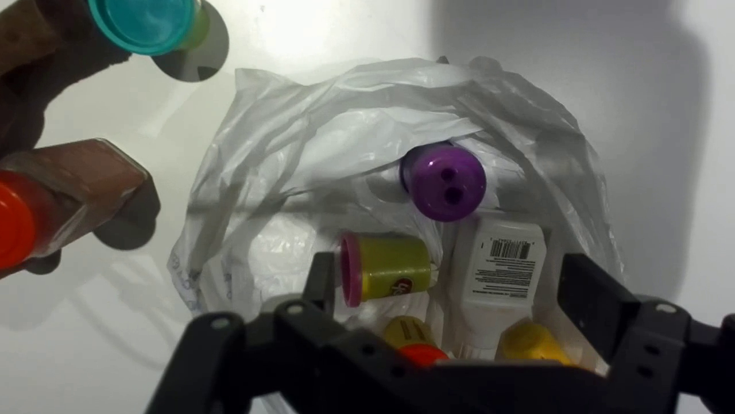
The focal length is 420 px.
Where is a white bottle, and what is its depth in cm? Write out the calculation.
Pixel: (498, 256)
Opposite edges: (451, 282), (533, 297)
Size in the image = sqrt((533 - 451)**2 + (297 - 282)**2) = 83 px
True size ~ 5.7 cm
Distance from the camera = focal length * true size / size in the image = 420 * 5.7 / 83 = 28.8 cm
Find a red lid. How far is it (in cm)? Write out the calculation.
Pixel: (24, 196)
Opposite edges: (25, 176), (25, 259)
Size in the image = 259 - 176 = 83 px
True size ~ 3.8 cm
Distance from the camera = focal length * true size / size in the image = 420 * 3.8 / 83 = 19.2 cm
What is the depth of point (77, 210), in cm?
21.2
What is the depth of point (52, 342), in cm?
31.9
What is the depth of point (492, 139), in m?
0.268
